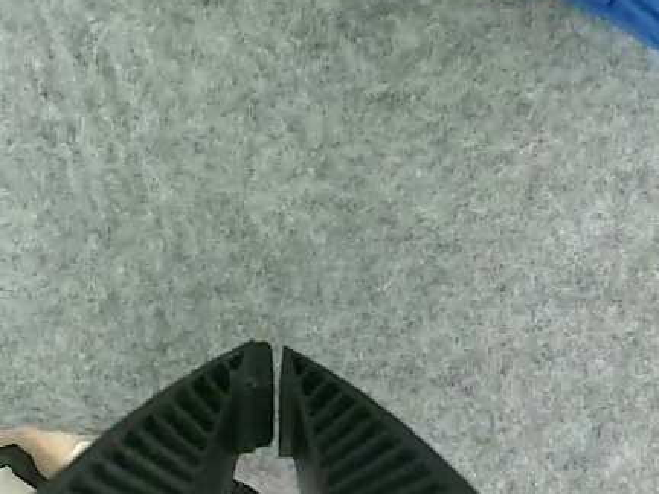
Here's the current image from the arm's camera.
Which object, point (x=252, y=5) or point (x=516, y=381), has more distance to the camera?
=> point (x=516, y=381)
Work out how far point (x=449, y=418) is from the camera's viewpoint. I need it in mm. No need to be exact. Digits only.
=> 239
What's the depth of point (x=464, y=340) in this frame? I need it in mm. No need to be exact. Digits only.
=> 234
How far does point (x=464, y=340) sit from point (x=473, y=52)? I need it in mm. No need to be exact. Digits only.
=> 94
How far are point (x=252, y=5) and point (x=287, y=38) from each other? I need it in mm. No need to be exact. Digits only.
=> 14
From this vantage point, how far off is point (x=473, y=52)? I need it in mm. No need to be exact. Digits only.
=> 214
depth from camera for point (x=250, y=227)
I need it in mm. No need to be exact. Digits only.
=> 221
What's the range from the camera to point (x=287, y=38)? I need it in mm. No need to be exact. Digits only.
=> 209
